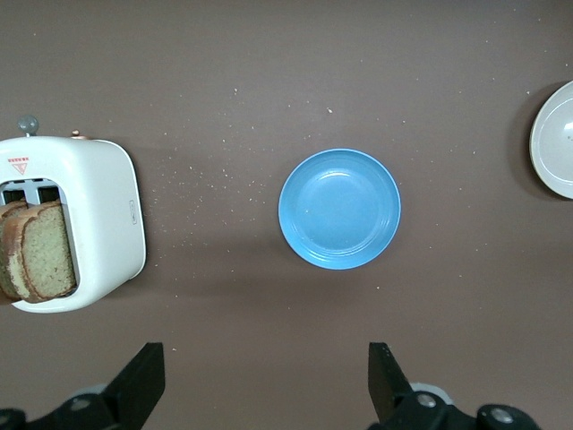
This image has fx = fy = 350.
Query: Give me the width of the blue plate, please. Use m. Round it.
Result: around 0.20 meters
